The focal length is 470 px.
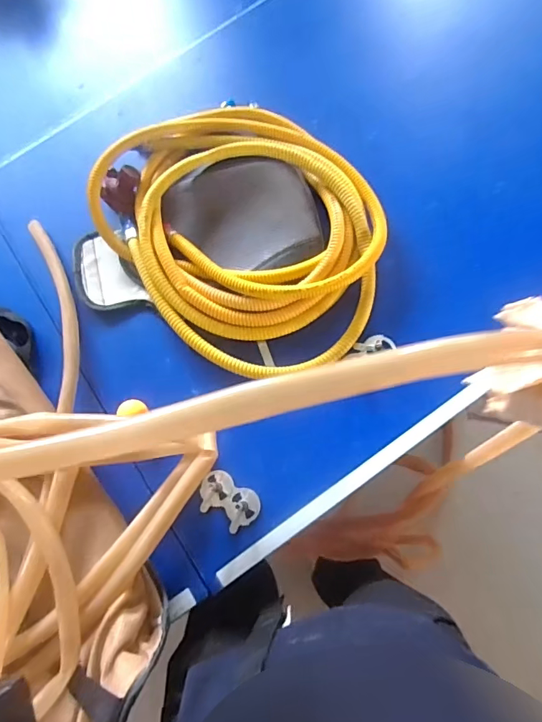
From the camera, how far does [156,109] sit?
2.651ft

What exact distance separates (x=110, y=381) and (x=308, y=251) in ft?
1.07

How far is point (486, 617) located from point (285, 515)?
1.07 m

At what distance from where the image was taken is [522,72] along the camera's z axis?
0.75 metres

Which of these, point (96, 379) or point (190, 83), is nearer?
point (96, 379)

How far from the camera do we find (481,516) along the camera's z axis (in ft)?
4.33

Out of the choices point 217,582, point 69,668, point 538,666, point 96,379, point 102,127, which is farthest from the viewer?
point 538,666

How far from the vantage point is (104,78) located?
837 millimetres

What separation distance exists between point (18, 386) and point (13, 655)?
1.033ft

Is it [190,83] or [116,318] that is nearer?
[116,318]

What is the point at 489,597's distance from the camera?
1324mm

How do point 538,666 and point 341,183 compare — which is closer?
point 341,183

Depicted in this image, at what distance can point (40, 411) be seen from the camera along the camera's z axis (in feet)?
2.02

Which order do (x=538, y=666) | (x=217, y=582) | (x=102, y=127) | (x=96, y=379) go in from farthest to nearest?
1. (x=538, y=666)
2. (x=102, y=127)
3. (x=96, y=379)
4. (x=217, y=582)

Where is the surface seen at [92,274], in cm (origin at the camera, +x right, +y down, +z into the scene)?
(-26.5, -12.8, 70.3)

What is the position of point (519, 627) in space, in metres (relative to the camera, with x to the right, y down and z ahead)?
(0.666, 0.714, 1.270)

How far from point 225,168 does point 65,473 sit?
457 millimetres

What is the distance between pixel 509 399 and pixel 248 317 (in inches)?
13.34

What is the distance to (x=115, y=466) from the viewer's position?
0.62 meters

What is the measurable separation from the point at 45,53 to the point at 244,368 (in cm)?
74.2

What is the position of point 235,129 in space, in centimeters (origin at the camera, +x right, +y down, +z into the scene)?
(-5.4, -35.2, 71.9)

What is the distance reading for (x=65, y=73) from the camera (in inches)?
33.28

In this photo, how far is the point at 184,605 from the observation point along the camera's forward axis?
0.56 meters
